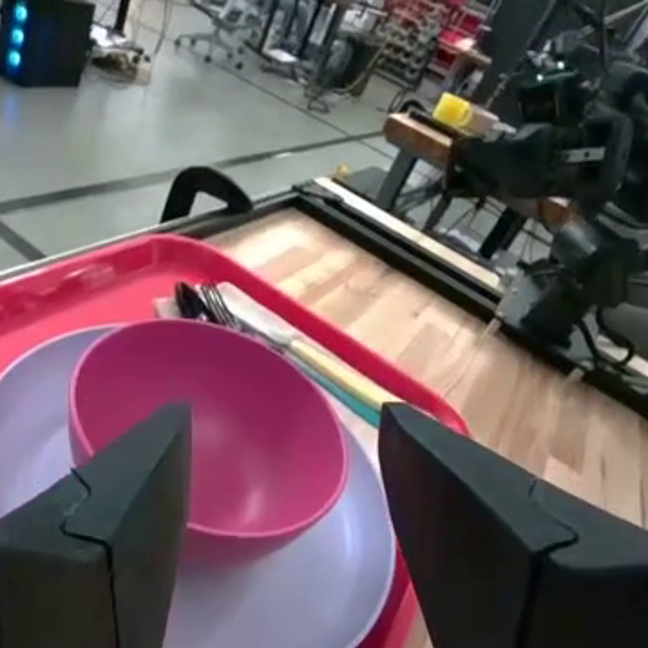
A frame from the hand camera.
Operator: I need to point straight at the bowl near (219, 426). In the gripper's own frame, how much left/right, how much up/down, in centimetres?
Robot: Shift 2.4 cm to the left and 12.3 cm down.
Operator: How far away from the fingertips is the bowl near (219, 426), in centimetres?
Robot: I estimate 25.7 cm.
